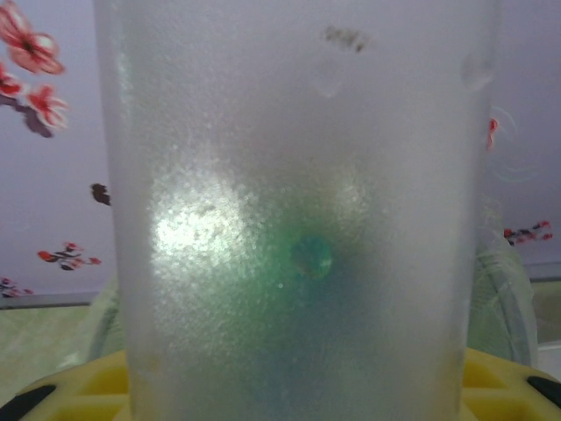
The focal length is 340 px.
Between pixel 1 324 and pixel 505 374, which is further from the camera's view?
pixel 1 324

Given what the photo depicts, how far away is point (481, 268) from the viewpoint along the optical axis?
197 millimetres

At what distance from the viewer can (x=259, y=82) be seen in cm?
5.6

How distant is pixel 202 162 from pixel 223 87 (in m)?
0.013

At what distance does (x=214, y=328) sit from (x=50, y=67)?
407 millimetres

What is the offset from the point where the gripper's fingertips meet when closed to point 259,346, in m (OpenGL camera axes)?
(-0.006, 0.013, 0.034)

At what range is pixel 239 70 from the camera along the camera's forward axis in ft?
0.183

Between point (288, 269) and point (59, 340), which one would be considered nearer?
point (288, 269)

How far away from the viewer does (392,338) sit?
0.203ft

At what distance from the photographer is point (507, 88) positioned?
1.041ft

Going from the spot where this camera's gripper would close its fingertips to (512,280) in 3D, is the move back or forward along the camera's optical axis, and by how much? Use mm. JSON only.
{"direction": "forward", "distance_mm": 88}

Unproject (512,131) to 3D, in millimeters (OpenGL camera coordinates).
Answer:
(236, 82, -347)

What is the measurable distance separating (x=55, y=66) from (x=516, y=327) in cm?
44.6

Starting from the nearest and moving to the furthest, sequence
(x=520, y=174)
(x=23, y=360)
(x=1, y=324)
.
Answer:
(x=520, y=174) < (x=23, y=360) < (x=1, y=324)

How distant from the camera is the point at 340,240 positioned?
60mm

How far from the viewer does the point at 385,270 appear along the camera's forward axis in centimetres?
6.1

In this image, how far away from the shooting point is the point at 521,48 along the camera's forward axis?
29.2cm

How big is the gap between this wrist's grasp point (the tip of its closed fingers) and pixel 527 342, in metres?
0.138

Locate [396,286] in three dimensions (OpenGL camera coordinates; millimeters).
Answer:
(21, -14, -62)

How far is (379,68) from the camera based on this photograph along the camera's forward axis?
58 mm

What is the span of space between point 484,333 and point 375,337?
0.557ft

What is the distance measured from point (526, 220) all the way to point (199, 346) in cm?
49.6

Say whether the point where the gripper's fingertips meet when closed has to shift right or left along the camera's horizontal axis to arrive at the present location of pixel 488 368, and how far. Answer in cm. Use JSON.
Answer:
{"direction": "right", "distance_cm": 3.8}

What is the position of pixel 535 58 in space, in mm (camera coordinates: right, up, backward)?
(221, 134, -296)

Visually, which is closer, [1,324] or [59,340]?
[59,340]

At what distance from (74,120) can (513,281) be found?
448 mm

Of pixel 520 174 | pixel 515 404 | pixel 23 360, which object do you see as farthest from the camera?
pixel 23 360
